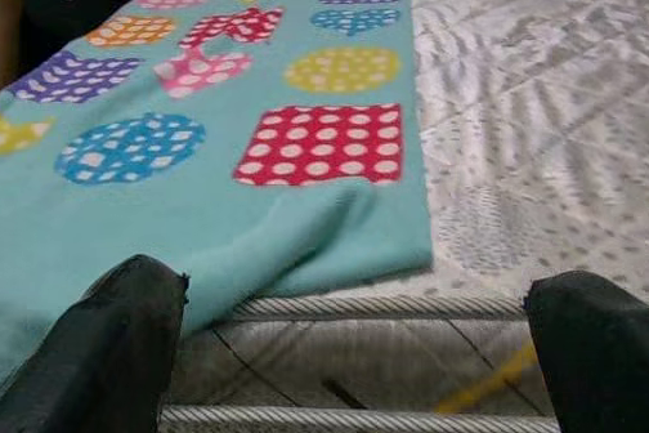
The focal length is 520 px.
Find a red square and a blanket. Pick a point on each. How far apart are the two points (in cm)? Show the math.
Red square: pixel (299, 146), depth ≈ 44.9 cm
Blanket: pixel (225, 133), depth ≈ 47.8 cm
Offset across the image ≈ 7.0 cm
Depth offset = 47.8 − 44.9 = 2.9 cm
Total distance = √(offset across the image² + depth offset²) = √(7.0² + 2.9²) = 7.6 cm
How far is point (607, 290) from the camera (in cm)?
8.3
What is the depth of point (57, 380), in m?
0.060
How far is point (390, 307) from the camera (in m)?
0.288
